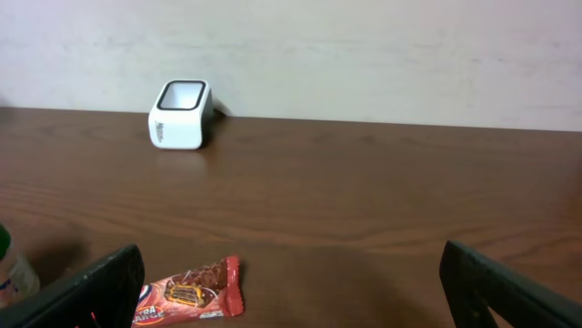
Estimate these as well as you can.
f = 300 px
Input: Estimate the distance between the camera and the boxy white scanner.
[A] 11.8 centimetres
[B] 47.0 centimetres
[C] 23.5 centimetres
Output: [B]
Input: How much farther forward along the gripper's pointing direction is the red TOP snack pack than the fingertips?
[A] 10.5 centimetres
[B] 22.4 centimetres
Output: [A]
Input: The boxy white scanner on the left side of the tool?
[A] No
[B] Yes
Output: [B]
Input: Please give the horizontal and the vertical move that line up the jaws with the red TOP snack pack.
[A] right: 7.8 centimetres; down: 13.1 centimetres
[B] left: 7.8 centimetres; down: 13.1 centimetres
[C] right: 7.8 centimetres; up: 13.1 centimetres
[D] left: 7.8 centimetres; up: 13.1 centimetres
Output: [B]
